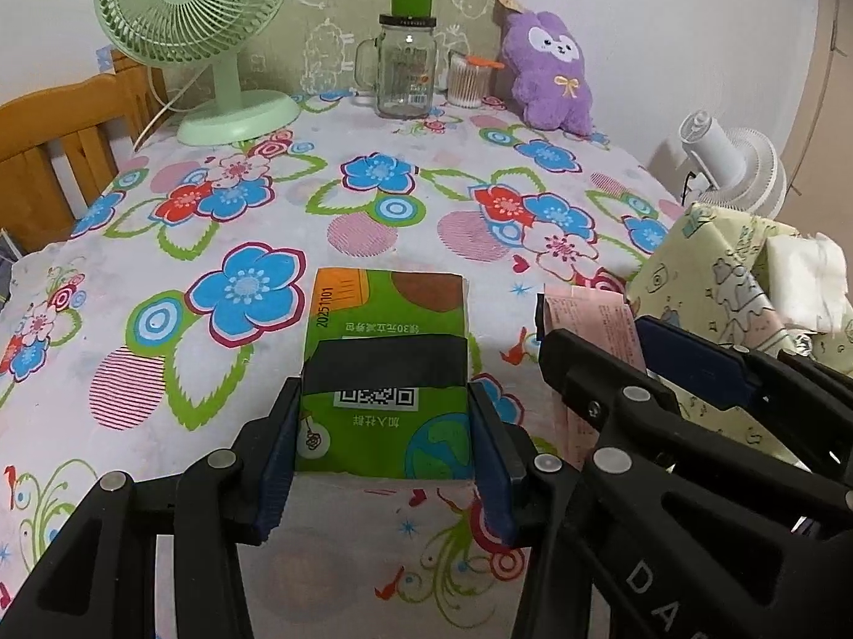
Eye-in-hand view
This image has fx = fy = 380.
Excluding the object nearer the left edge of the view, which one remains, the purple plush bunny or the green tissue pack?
The purple plush bunny
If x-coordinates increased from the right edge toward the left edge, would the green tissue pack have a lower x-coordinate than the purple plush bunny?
No
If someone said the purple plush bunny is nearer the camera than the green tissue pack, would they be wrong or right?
Wrong
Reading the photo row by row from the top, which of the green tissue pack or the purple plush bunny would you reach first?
The purple plush bunny
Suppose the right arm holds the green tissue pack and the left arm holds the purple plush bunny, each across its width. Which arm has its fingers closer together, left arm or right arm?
Right arm
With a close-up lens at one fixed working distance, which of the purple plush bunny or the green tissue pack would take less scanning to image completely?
The green tissue pack
